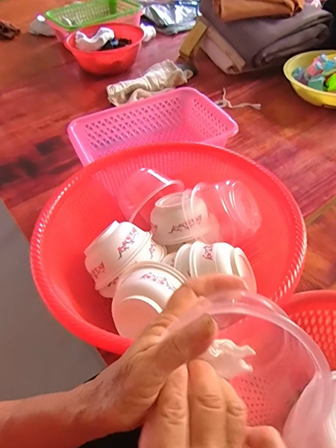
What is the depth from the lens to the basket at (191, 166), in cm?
48.1
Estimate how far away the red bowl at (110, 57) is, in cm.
101.0
